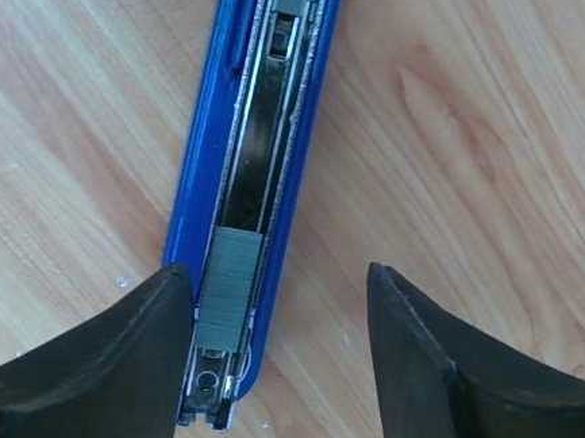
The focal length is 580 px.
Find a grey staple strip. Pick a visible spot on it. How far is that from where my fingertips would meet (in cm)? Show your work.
Where the fingertips would meet: pixel (257, 279), depth ≈ 14.9 cm
Grey staple strip: pixel (233, 253), depth ≈ 15.0 cm
Ahead = object depth - fingertip depth = 15.0 - 14.9 = 0.1 cm
Right of the fingertips ≈ -0.6 cm
Down from the fingertips ≈ -0.7 cm
Straight-line distance = sqrt(ahead^2 + right^2 + down^2) = sqrt(0.1^2 + (-0.6)^2 + (-0.7)^2) = 0.9 cm
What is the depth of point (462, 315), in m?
0.196
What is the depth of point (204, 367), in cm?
15.6
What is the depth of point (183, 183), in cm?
16.8
